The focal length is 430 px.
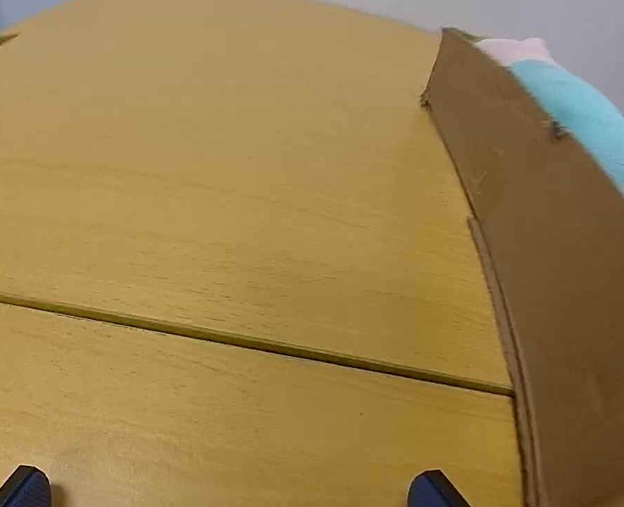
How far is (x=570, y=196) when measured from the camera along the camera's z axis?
5.50 inches

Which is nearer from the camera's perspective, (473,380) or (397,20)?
(473,380)

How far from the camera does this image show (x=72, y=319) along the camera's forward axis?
132mm

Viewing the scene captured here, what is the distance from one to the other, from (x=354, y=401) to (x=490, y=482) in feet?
0.192

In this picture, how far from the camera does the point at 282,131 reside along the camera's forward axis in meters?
0.254

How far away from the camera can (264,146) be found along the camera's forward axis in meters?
0.236

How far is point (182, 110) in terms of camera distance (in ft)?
0.832

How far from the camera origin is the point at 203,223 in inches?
7.06

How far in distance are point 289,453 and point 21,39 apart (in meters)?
0.492

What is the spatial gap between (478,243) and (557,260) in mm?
73

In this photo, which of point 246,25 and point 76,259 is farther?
point 246,25

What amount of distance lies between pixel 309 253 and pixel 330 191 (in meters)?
0.050

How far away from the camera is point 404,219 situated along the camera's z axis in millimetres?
216

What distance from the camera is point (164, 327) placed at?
0.138 metres

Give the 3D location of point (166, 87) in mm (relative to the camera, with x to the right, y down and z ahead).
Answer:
(-95, -121, 277)

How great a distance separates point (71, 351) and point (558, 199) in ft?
0.611

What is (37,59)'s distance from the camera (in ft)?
1.006

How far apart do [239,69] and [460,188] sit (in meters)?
0.191

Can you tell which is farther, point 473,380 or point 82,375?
point 473,380

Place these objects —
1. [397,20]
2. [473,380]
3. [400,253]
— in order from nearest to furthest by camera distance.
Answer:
1. [473,380]
2. [400,253]
3. [397,20]

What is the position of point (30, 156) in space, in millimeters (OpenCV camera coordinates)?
(-148, -61, 195)

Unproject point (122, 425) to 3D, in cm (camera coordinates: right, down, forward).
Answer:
(-5.5, 5.0, 11.0)

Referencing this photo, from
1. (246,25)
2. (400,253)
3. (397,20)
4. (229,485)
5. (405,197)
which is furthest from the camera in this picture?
(397,20)
